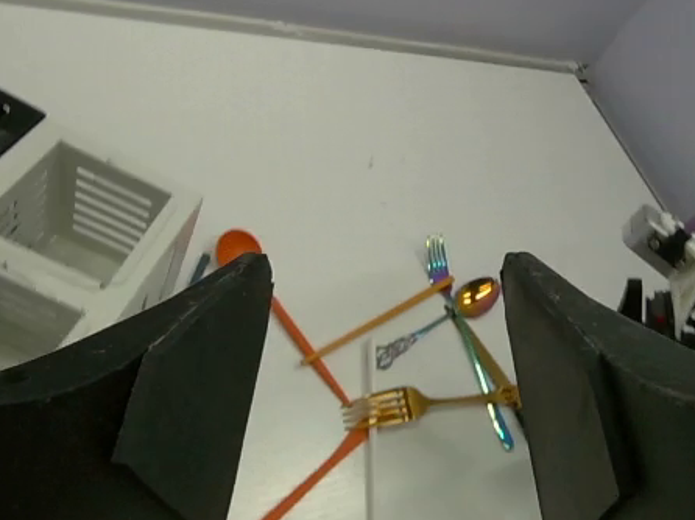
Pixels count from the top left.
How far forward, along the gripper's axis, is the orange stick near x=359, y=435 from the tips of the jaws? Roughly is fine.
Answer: Approximately 7 centimetres
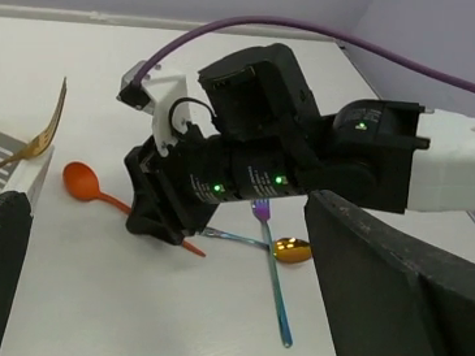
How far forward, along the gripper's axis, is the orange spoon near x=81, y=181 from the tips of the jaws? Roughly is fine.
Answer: Approximately 22 centimetres
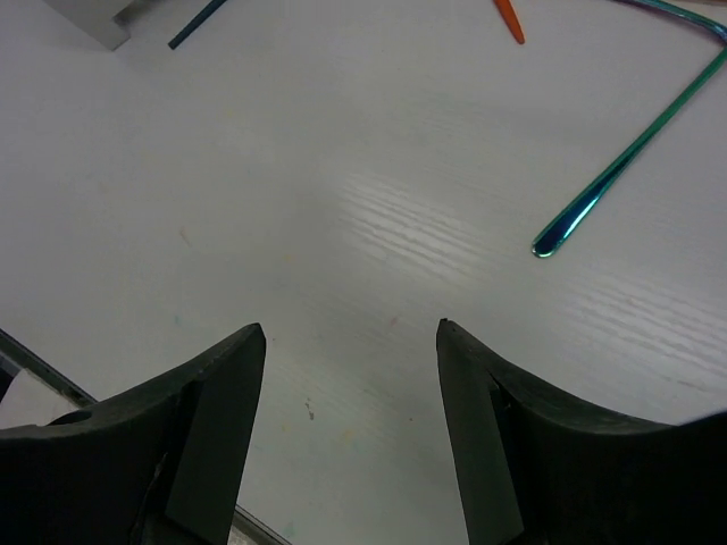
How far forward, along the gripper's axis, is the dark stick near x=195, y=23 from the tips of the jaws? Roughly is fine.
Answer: Approximately 26 centimetres
